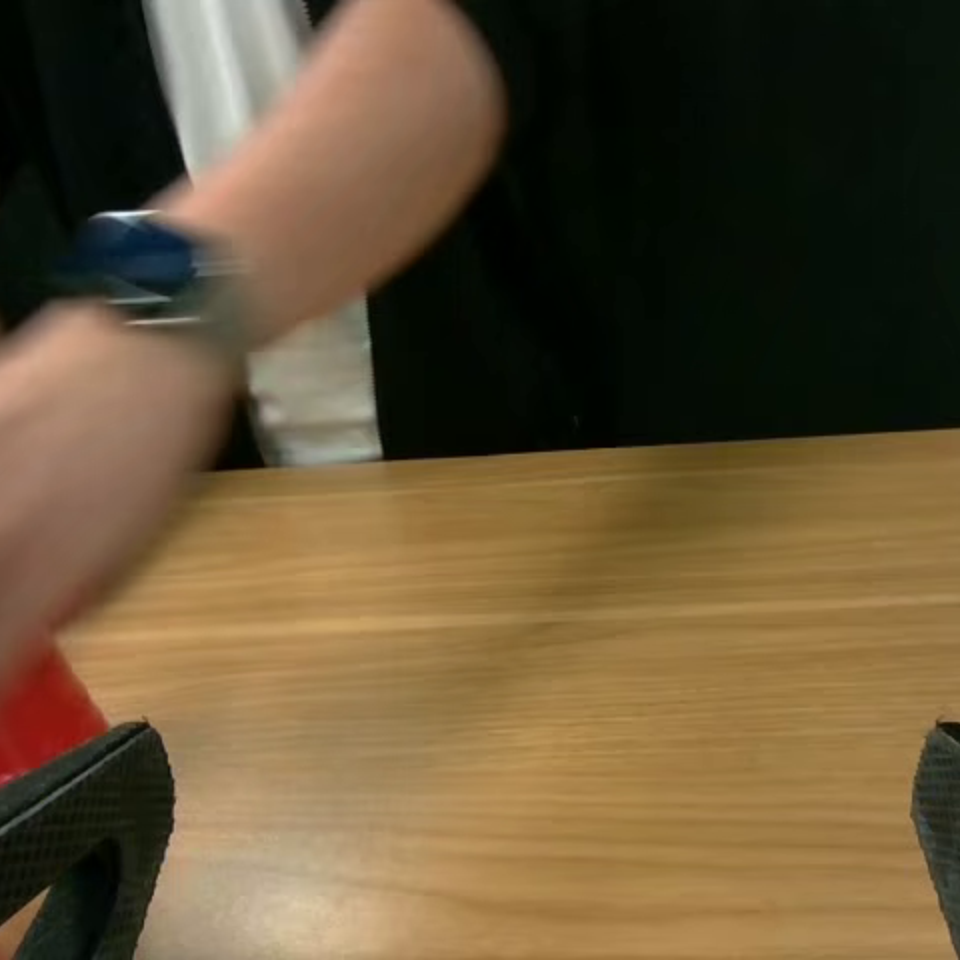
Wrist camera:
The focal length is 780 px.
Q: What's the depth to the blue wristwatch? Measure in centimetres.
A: Somewhere near 27.3 centimeters.
